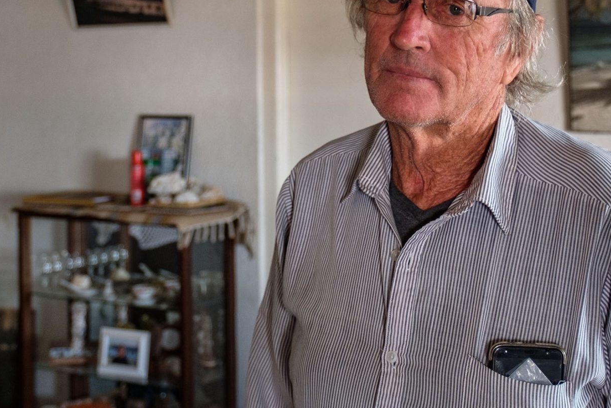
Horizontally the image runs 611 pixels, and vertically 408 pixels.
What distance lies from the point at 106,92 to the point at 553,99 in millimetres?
1889

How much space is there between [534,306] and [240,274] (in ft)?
8.65

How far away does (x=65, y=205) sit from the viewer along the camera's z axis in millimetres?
3732

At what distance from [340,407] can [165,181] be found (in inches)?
94.5

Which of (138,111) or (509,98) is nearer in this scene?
(509,98)

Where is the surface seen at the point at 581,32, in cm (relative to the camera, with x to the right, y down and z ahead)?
(89, -56, 310)

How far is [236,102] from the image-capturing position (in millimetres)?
3765

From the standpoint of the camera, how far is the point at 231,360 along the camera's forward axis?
368 cm

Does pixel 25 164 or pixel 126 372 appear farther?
pixel 25 164

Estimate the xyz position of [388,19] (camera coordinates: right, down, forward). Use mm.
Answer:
(115, -257, 1337)

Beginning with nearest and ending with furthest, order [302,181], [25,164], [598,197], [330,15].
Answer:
[598,197], [302,181], [330,15], [25,164]

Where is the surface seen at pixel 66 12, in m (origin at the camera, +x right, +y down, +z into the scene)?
(-1.03, -0.83, 4.16)

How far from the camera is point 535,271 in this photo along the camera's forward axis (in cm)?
125

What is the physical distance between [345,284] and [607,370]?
369 mm

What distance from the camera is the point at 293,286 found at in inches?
57.9

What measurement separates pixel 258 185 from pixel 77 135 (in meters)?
0.96

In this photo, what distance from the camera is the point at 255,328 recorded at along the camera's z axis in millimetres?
1540

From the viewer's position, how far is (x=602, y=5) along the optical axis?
121 inches

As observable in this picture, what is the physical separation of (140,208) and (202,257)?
0.29 metres

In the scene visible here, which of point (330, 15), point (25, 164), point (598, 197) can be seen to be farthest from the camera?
point (25, 164)

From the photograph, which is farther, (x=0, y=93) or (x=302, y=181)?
(x=0, y=93)

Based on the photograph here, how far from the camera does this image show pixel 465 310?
1269 millimetres

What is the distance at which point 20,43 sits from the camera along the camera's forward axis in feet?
14.1
